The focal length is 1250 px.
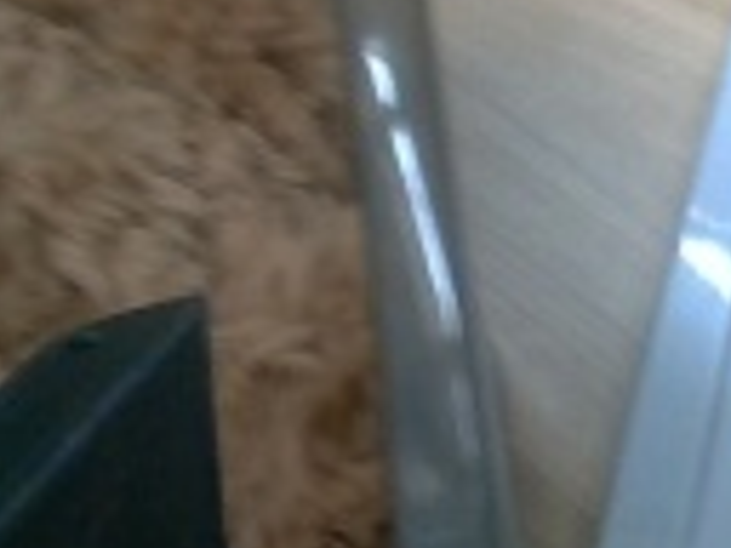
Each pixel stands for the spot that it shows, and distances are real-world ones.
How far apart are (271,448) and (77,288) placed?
0.03 m

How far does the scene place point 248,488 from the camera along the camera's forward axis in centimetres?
16.6

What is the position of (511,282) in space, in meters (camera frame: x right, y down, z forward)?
(0.033, 0.002, 0.272)

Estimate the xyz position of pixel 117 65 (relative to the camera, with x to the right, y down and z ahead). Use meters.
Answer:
(-0.035, -0.030, 0.187)

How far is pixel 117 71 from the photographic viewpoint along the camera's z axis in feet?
0.61

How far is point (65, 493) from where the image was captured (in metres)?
0.08

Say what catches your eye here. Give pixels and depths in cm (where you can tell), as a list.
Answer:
- clear plastic bin [414,259]
- brown teddy bear [2,174]: 17.7 cm

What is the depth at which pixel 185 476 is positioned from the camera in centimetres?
9.4

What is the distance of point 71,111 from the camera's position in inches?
7.18

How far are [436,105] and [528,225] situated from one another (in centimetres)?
13.4

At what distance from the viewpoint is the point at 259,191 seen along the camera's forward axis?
0.18m

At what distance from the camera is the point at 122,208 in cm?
17.9

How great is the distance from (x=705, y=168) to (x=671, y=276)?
0.086ft

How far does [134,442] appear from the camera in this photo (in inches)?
3.36
